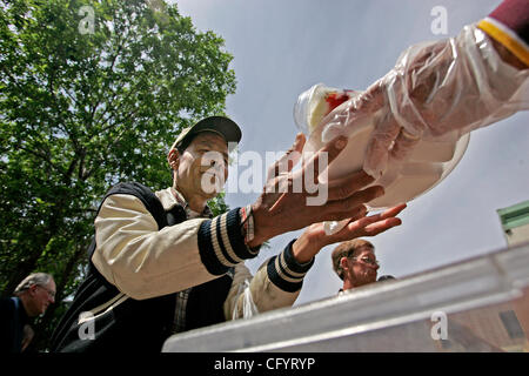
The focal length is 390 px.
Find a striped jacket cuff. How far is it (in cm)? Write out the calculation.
Pixel: (223, 242)
Opposite edges: (219, 274), (229, 210)
Size in the image = sqrt((229 - 219)^2 + (274 - 210)^2) = 65 px
Actual size: about 10.8 cm
Distance from the camera = focal length * actual size / size in the image = 390 * 10.8 / 65 = 64.8 cm
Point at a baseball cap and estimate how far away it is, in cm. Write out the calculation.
Pixel: (213, 127)
Opposite edges: (176, 138), (240, 128)
Size in the image = sqrt((240 - 176)^2 + (138 - 128)^2) = 65 px
Actual size: about 19.3 cm
Distance from the camera = focal length * actual size / size in the image = 390 * 19.3 / 65 = 115.8 cm
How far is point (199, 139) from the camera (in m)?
1.17
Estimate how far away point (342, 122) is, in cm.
62.1
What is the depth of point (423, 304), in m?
0.35
